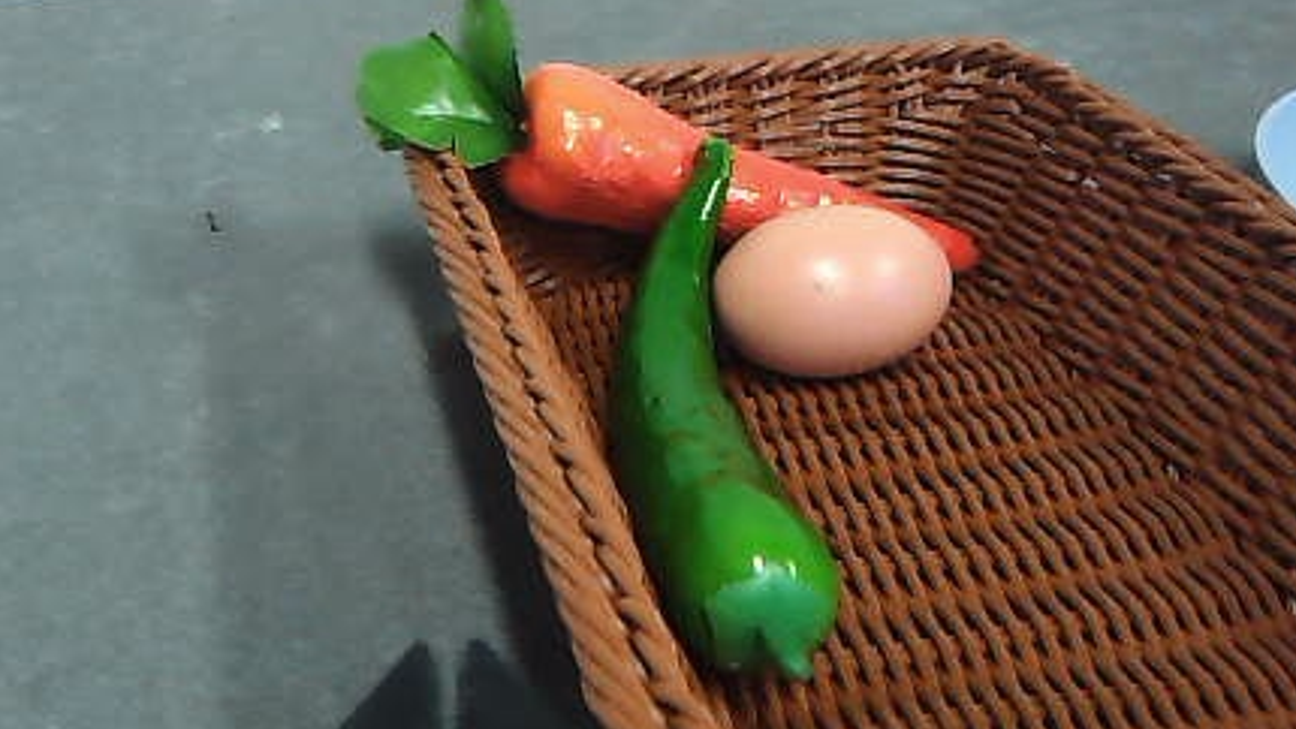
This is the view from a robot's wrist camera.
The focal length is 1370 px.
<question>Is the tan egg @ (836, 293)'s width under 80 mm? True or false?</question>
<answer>true</answer>
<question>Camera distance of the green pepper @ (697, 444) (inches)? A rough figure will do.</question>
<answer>11 in</answer>
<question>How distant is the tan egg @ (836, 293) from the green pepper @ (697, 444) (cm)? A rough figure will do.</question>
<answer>7 cm</answer>
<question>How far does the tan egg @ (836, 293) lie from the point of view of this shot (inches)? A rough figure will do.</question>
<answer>13 in</answer>
